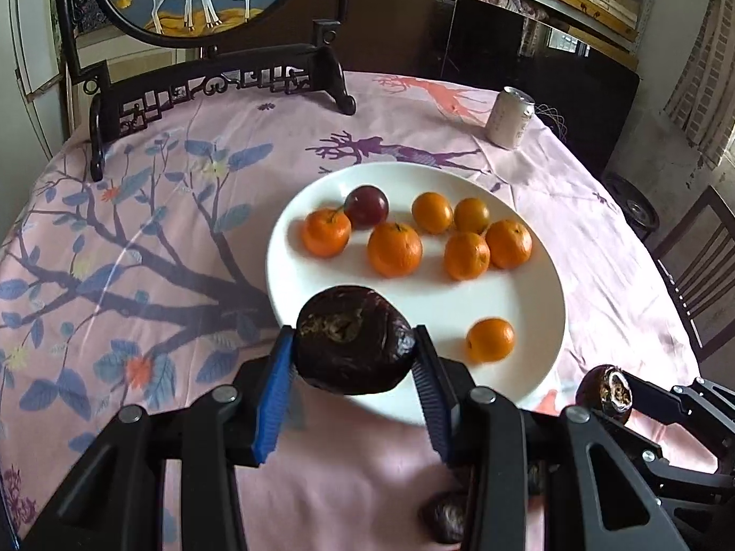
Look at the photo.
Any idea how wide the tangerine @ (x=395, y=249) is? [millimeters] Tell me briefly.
The tangerine @ (x=395, y=249) has a width of 44 mm.
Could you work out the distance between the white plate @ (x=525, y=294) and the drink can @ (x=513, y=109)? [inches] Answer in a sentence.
The real-world distance between the white plate @ (x=525, y=294) and the drink can @ (x=513, y=109) is approximately 11.8 in.
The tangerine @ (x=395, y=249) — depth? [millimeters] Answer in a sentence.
The camera sees the tangerine @ (x=395, y=249) at a depth of 249 mm.
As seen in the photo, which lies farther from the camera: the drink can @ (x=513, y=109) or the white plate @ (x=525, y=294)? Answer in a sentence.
As for the drink can @ (x=513, y=109) and the white plate @ (x=525, y=294), the farther away is the drink can.
